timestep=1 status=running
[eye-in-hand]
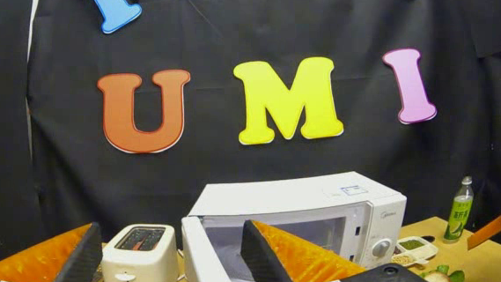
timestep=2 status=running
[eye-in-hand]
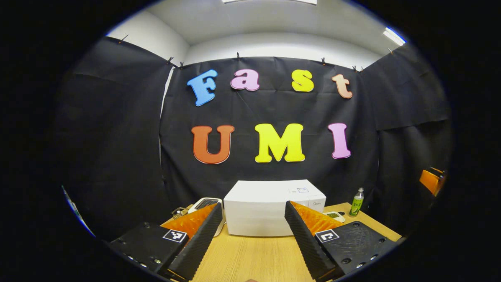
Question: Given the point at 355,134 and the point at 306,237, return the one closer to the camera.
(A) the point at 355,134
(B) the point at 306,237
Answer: (B) the point at 306,237

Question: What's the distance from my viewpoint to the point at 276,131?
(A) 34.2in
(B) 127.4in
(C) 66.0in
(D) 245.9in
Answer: (A) 34.2in

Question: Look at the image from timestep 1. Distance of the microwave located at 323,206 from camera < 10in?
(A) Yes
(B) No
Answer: (B) No

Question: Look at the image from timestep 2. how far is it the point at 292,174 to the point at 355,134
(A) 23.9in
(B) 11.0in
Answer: (A) 23.9in

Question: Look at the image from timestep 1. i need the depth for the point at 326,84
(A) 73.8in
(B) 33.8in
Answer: (B) 33.8in

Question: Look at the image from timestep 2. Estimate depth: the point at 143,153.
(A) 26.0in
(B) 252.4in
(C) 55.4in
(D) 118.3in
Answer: (A) 26.0in

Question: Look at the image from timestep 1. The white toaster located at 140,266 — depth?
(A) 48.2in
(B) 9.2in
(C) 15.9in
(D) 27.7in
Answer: (C) 15.9in

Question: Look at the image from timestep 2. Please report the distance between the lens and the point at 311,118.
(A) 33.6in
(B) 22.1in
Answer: (A) 33.6in

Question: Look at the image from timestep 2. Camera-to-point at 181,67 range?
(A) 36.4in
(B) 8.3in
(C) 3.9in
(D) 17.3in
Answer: (A) 36.4in

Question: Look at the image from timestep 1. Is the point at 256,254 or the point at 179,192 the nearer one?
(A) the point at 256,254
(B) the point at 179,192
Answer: (A) the point at 256,254

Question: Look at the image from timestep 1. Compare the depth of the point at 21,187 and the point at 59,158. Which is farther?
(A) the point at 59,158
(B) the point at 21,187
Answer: (A) the point at 59,158

